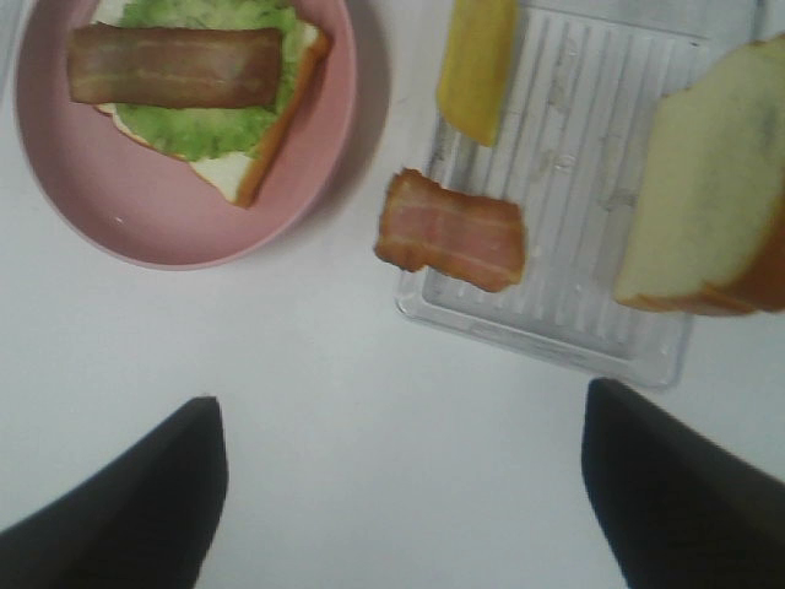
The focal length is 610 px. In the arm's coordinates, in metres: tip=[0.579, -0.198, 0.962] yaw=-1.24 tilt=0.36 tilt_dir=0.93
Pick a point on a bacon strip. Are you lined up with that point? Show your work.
Bacon strip: at (459, 233)
Spot straight below the gripper: (466, 301)
Gap right in the picture ≈ -0.003 m
Gap up in the picture ≈ 0.037 m
Picture right, in the arm's axes = (cos(yaw), sin(yaw)) = (cos(-1.24), sin(-1.24)) = (0.325, -0.946)
Picture up, in the arm's axes = (-sin(yaw), cos(yaw)) = (0.946, 0.325)
Move = gap right · picture right + gap up · picture up = -0.003 · (0.325, -0.946) + 0.037 · (0.946, 0.325) = (0.034, 0.015) m
Goal = tip + move = (0.579, -0.198) + (0.034, 0.015) = (0.613, -0.183) m
Length of the move = √(0.034² + 0.015²) = 0.037 m
Lined up (within 0.02 m)? 0.037 ≥ 0.02, so no
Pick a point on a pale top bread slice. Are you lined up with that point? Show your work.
Pale top bread slice: at (704, 252)
Spot straight below the gripper: (466, 301)
Gap right in the picture ≈ 0.091 m
Gap up in the picture ≈ 0.031 m
Picture right, in the arm's axes = (cos(yaw), sin(yaw)) = (cos(-1.24), sin(-1.24)) = (0.325, -0.946)
Picture up, in the arm's axes = (-sin(yaw), cos(yaw)) = (0.946, 0.325)
Move = gap right · picture right + gap up · picture up = 0.091 · (0.325, -0.946) + 0.031 · (0.946, 0.325) = (0.059, -0.076) m
Goal = tip + move = (0.579, -0.198) + (0.059, -0.076) = (0.638, -0.274) m
Length of the move = √(0.059² + (-0.076)²) = 0.096 m
Lined up (within 0.02 m)? 0.096 ≥ 0.02, so no
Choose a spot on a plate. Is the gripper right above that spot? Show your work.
Plate: at (135, 201)
Spot straight below the gripper: (466, 301)
Gap right in the picture ≈ -0.199 m
Gap up in the picture ≈ 0.055 m
Picture right, in the arm's axes = (cos(yaw), sin(yaw)) = (cos(-1.24), sin(-1.24)) = (0.325, -0.946)
Picture up, in the arm's axes = (-sin(yaw), cos(yaw)) = (0.946, 0.325)
Move = gap right · picture right + gap up · picture up = -0.199 · (0.325, -0.946) + 0.055 · (0.946, 0.325) = (-0.013, 0.206) m
Goal = tip + move = (0.579, -0.198) + (-0.013, 0.206) = (0.566, 0.008) m
Length of the move = √((-0.013)² + 0.206²) = 0.206 m
Lined up (within 0.02 m)? 0.206 ≥ 0.02, so no
